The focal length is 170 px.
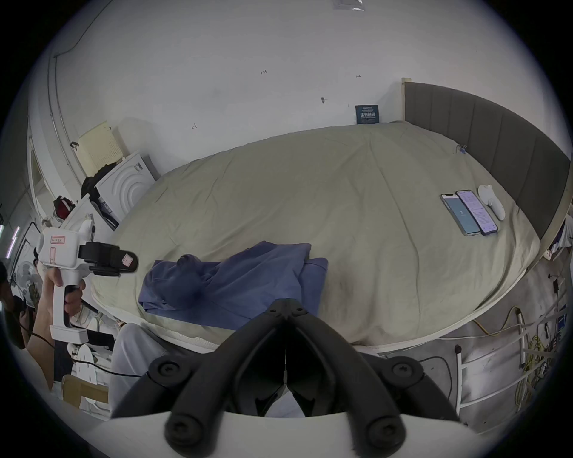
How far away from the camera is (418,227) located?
0.973 feet

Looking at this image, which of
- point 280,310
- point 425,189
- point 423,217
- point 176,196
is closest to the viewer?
point 280,310

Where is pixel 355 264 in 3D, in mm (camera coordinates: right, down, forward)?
(123, 63, 283)

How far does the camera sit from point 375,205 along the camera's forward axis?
368 millimetres

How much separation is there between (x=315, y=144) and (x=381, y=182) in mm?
419

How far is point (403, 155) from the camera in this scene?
1.609 feet

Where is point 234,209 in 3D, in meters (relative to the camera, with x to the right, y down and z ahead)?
(-0.153, -0.058, 0.483)

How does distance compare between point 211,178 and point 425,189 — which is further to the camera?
point 211,178

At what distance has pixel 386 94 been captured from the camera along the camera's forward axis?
0.798m

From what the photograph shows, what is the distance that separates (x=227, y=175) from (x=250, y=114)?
0.651 metres

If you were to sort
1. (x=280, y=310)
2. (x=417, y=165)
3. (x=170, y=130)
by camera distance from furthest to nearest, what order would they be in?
1. (x=170, y=130)
2. (x=417, y=165)
3. (x=280, y=310)

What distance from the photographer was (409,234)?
292mm

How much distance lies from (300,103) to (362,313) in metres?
1.213

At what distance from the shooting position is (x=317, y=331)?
7.0 cm

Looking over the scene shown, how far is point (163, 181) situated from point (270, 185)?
3.352 ft

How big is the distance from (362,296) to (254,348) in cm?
23.4

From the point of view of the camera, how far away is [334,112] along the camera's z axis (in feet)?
3.156

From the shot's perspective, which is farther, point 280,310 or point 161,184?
point 161,184

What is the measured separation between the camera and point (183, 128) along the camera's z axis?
1.043m

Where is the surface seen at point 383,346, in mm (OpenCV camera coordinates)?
(157, 190, 202)

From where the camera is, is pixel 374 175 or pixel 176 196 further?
pixel 176 196

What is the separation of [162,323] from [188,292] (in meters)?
0.171

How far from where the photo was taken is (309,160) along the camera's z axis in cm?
60.4
